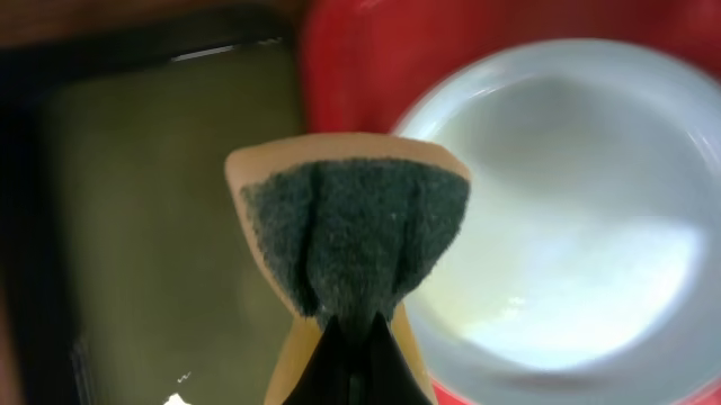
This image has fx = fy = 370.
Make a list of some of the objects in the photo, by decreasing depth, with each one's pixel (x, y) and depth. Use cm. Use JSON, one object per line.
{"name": "black tray", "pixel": [44, 324], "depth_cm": 22.4}
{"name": "red tray", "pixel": [365, 62], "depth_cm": 20.0}
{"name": "white bowl", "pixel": [584, 263], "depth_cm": 19.3}

